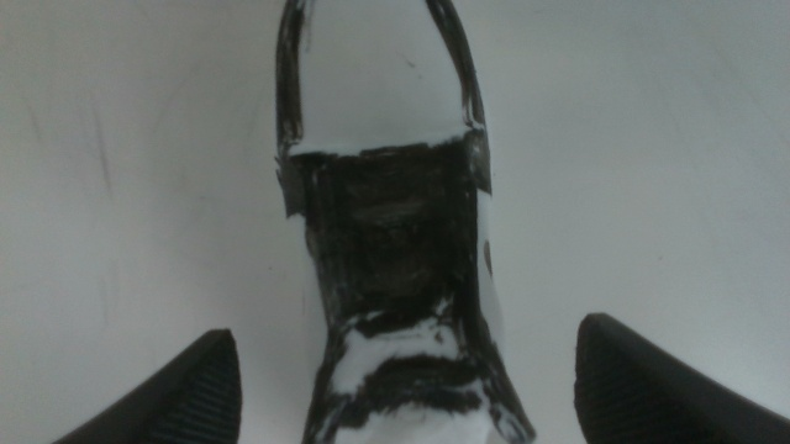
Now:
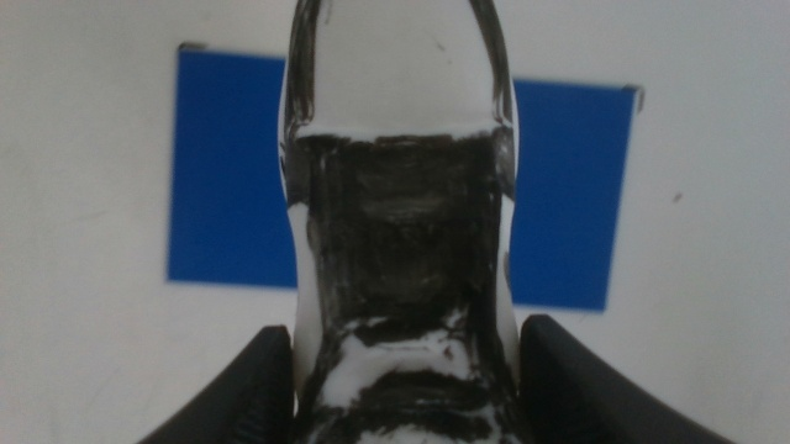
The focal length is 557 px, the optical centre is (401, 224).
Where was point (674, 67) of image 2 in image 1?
out of view
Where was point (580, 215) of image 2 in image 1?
out of view
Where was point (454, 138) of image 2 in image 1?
moved
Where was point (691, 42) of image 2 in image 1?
out of view
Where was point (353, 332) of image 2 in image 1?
moved
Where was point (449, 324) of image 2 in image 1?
moved
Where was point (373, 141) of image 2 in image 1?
moved
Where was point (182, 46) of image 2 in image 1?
out of view
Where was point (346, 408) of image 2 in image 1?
moved
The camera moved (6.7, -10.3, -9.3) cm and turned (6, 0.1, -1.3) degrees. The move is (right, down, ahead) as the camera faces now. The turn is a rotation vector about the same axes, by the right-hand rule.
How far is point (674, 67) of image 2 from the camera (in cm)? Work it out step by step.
In image 1: out of view, so can't triangulate
Depth by eye ≈ 24.2 cm
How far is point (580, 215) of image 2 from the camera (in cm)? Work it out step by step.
In image 1: out of view, so can't triangulate
Depth by eye ≈ 24.6 cm
